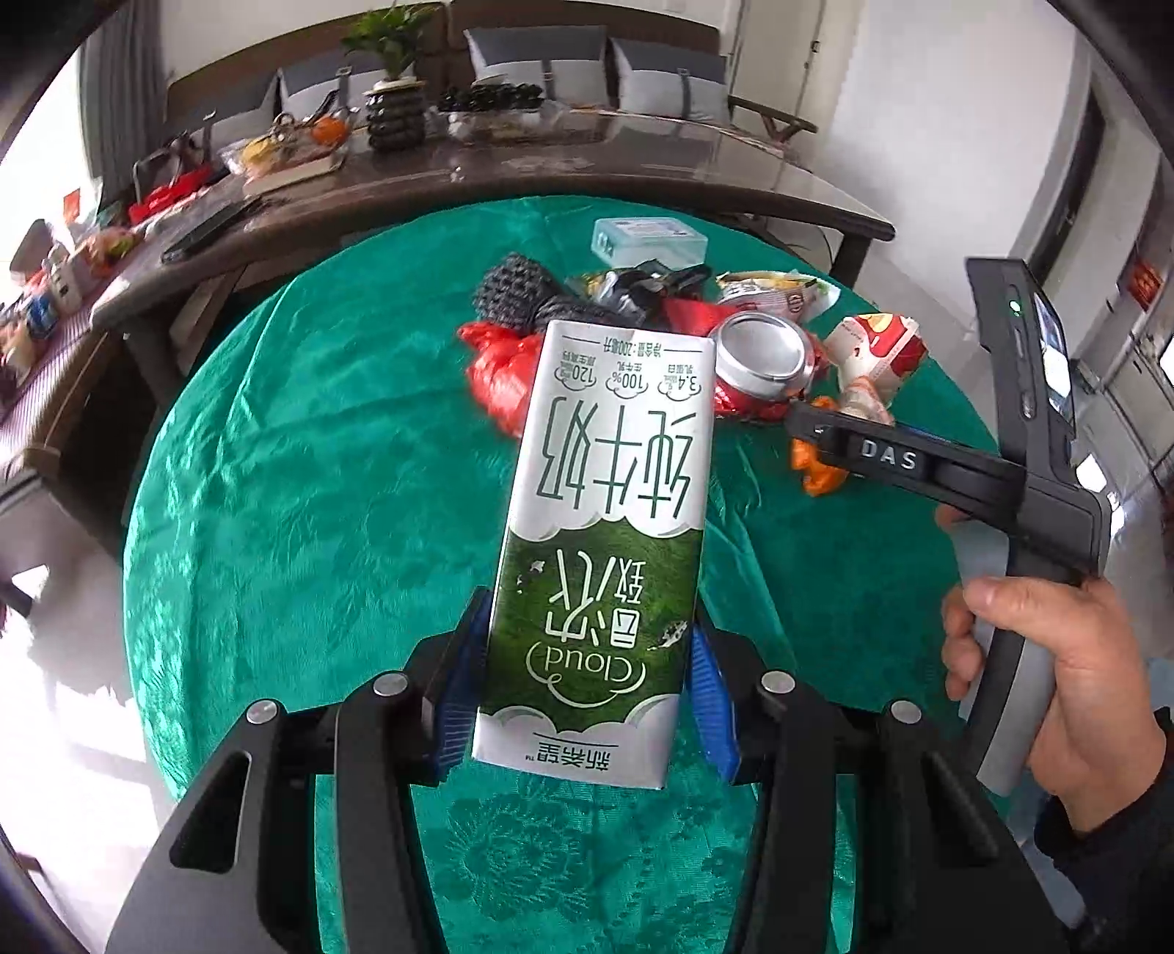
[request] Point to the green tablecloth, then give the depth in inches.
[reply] <307, 514>, 7.3 inches
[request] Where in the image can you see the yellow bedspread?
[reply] no yellow bedspread visible
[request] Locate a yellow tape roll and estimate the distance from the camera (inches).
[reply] no yellow tape roll in this image
